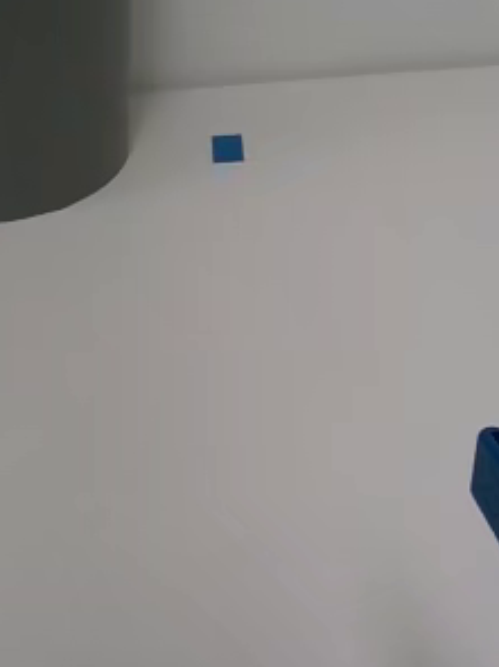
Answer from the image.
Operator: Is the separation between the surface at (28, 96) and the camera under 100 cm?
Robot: Yes
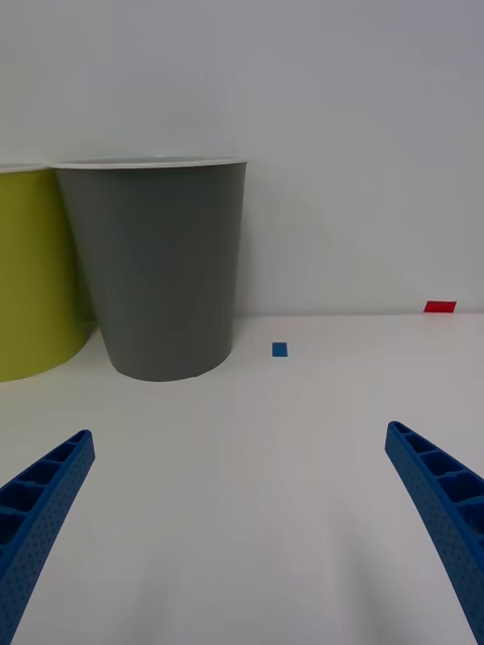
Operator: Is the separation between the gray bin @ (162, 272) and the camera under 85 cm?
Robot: Yes
